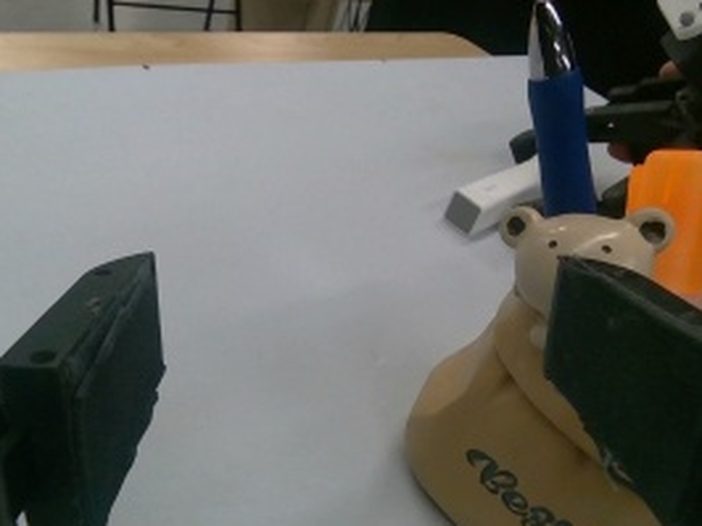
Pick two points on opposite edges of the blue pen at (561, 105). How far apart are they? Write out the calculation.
True size ≈ 1.1 cm
Edges: (532, 109), (581, 104)
Size in the image = √((581 − 532)² + (109 − 104)²) = 49 px
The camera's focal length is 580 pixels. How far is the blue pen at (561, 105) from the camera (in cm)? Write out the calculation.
Distance = focal length × true size ÷ size in the image = 580 × 1.1 ÷ 49 = 13.0 cm
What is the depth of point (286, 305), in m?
0.23
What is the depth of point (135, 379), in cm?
8.7
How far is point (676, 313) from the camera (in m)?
0.07
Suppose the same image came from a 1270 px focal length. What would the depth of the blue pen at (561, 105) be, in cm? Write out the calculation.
Distance = focal length × true size ÷ size in the image = 1270 × 1.1 ÷ 49 = 28.5 cm
